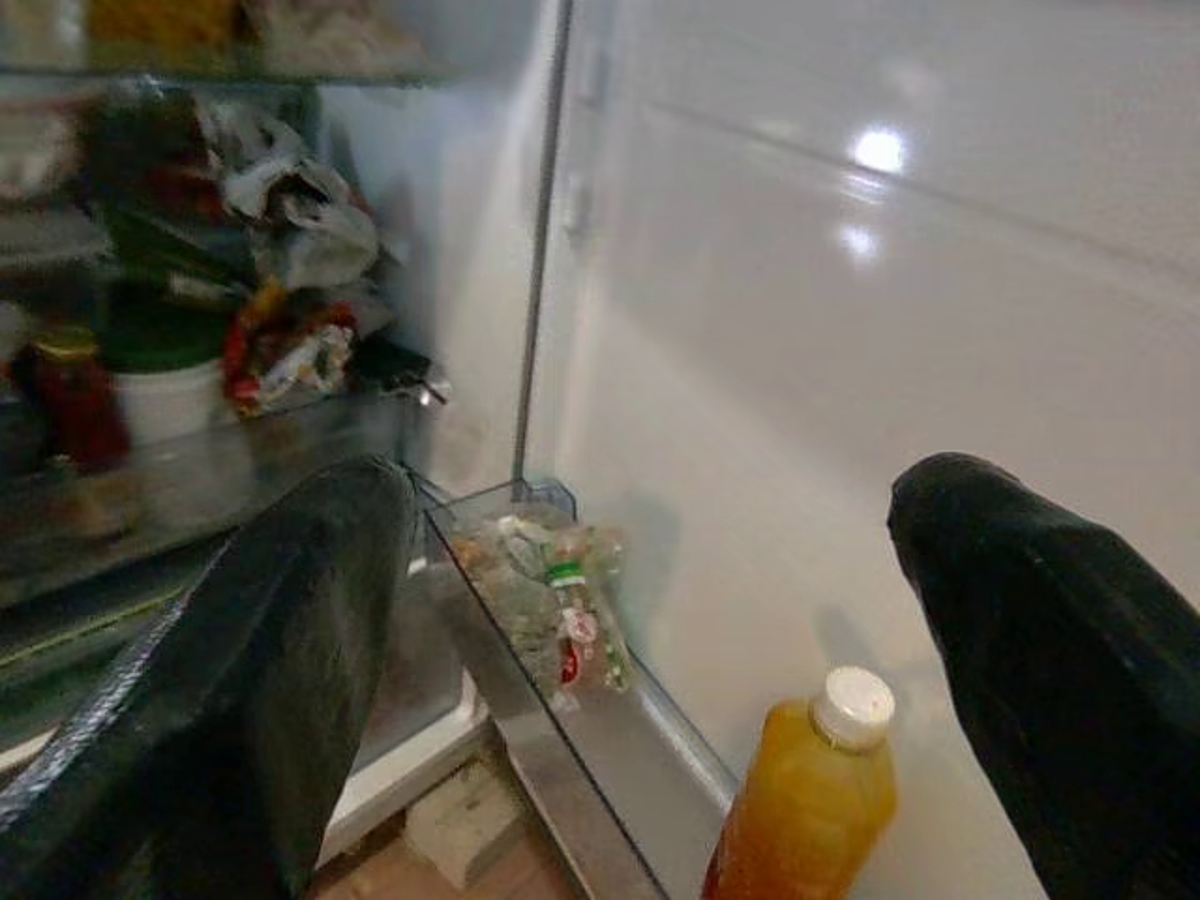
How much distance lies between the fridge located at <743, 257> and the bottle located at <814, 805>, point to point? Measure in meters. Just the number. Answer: 0.260
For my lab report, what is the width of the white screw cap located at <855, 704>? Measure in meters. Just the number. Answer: 0.029
